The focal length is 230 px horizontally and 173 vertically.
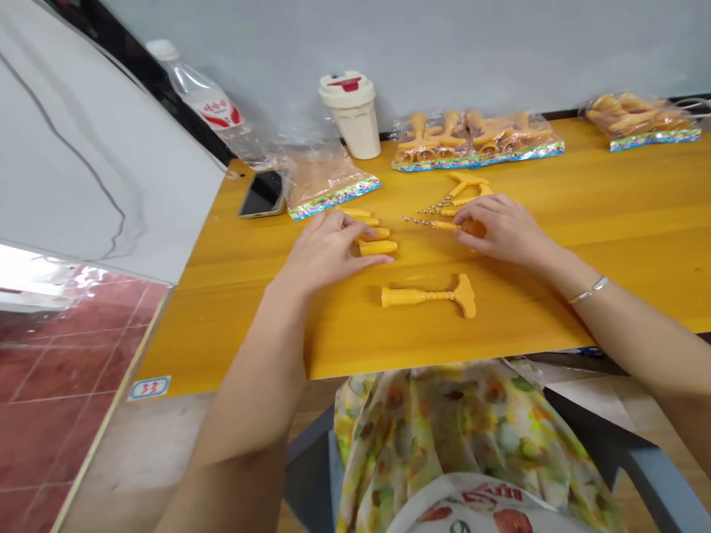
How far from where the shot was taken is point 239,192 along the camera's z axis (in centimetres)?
51.4

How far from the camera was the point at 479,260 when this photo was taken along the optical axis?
303mm

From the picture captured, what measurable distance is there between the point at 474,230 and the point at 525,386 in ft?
1.15

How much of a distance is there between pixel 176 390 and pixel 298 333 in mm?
233

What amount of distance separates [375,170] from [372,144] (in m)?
0.06

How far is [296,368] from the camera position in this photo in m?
0.28

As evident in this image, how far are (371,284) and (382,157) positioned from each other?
14.81 inches

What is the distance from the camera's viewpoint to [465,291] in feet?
0.91

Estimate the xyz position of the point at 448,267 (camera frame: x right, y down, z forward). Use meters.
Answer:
(0.133, 0.003, 0.312)

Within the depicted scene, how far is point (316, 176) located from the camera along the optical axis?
0.42 metres

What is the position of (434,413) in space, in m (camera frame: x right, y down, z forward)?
(0.120, 0.294, 0.338)

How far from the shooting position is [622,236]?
24.8cm

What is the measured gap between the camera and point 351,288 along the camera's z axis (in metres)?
0.34

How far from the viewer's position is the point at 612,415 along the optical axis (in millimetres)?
616

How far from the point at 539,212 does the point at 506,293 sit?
0.19m

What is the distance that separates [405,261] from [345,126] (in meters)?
0.34

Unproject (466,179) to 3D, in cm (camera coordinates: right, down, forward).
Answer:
(19.8, -20.8, 38.4)

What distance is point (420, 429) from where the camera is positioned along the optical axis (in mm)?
328
